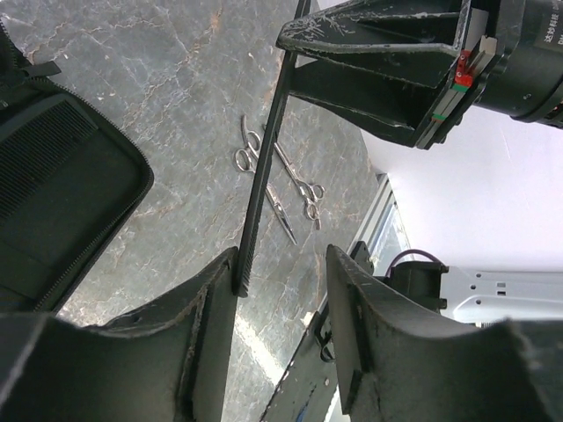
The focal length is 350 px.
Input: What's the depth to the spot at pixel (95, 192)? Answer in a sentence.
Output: The spot at pixel (95, 192) lies at roughly 23.5 cm from the camera.
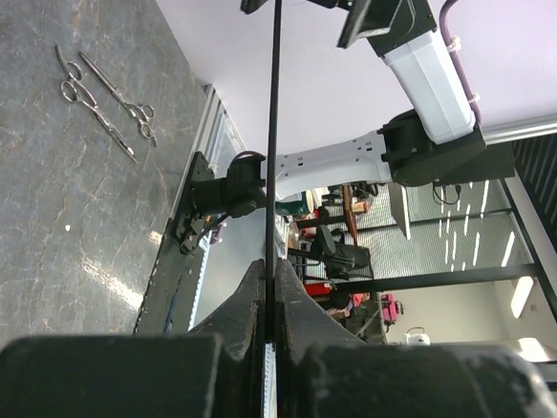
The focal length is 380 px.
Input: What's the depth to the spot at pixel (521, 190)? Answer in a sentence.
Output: The spot at pixel (521, 190) lies at roughly 440.2 cm from the camera.
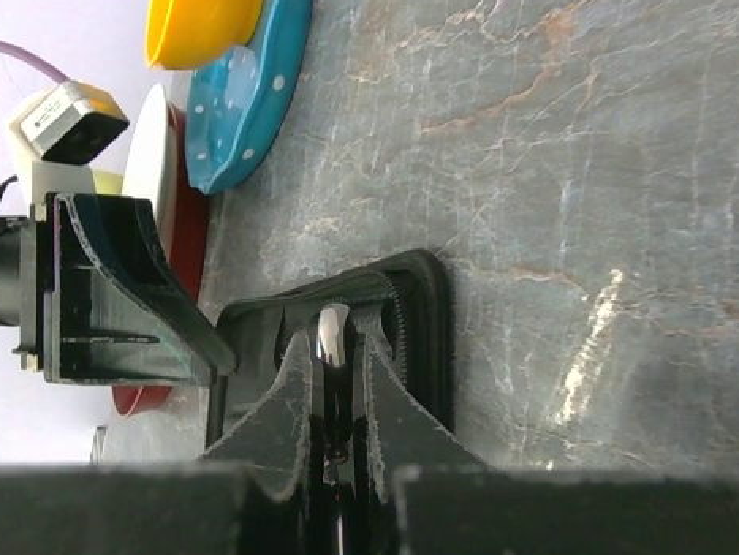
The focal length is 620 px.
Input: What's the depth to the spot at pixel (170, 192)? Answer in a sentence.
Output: The spot at pixel (170, 192) lies at roughly 46.1 cm from the camera.
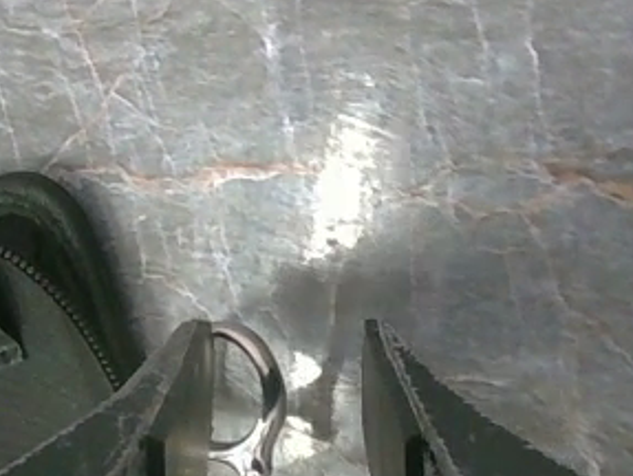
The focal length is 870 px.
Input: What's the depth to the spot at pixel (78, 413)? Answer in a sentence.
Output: The spot at pixel (78, 413) lies at roughly 17.6 cm from the camera.
